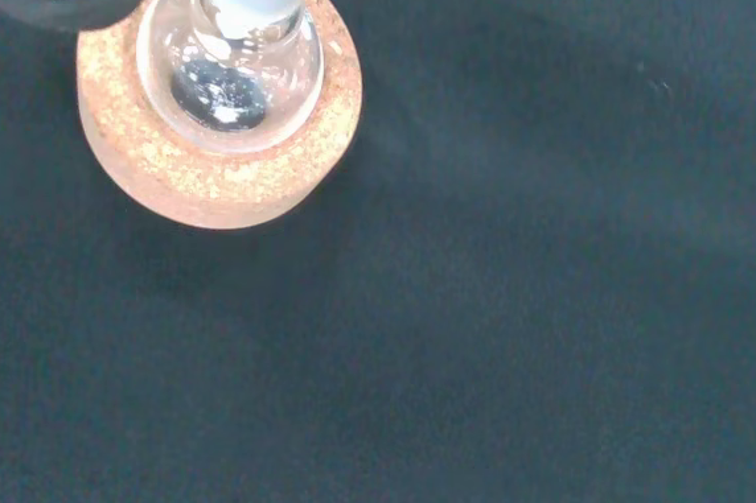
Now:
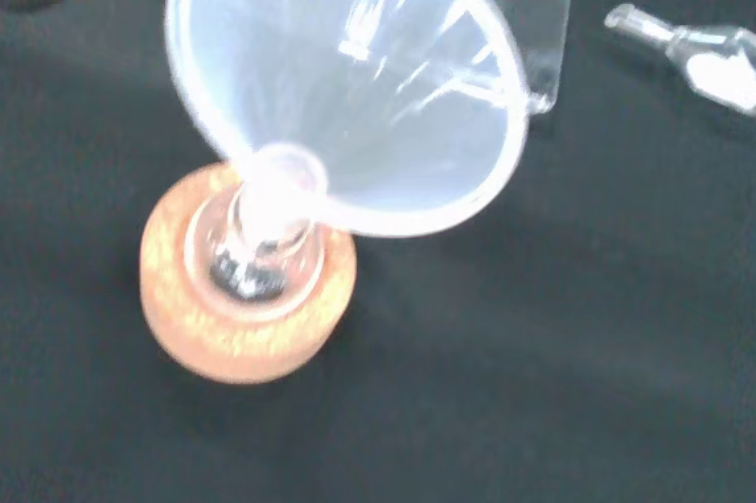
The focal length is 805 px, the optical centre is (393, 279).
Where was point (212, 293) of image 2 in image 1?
[176, 114]
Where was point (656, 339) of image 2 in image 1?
[704, 186]
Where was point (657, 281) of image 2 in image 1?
[711, 115]
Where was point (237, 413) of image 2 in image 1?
[211, 267]
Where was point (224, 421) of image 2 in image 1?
[195, 276]
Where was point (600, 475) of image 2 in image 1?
[631, 343]
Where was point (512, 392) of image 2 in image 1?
[538, 246]
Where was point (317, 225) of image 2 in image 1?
[314, 20]
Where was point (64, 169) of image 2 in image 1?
out of view
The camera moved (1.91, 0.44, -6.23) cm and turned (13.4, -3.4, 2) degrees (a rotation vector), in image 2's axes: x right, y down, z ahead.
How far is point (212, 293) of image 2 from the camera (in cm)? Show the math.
In image 1: (176, 114)
Lens distortion: small
Without the rotation = (176, 114) rotated by (-13.4, 3.4, -2) degrees = (228, 312)
Parallax in y = 312 - 293 = 19 px
Pixels from centre = 312 - 279 = 33 px
Depth = (focal length · move down - pixels from centre · move ahead) / parallax = (805 · 0.44 - 33 · (-6.23)) / 19 = (354.2 - (-205.59)) / 19 = 559.79 / 19 = 29.5 cm
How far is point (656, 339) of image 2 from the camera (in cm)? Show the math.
In image 1: (704, 186)
Lens distortion: small
Without the rotation = (704, 186) rotated by (-13.4, 3.4, -2) degrees = (760, 363)
Parallax in x = 760 - 656 = 104 px
Pixels from centre = 760 - 393 = 367 px
Depth = (focal length · move right - pixels from centre · move ahead) / parallax = (805 · 1.91 - 367 · (-6.23)) / 104 = (1537.55 - (-2286.41)) / 104 = 3823.96 / 104 = 36.8 cm
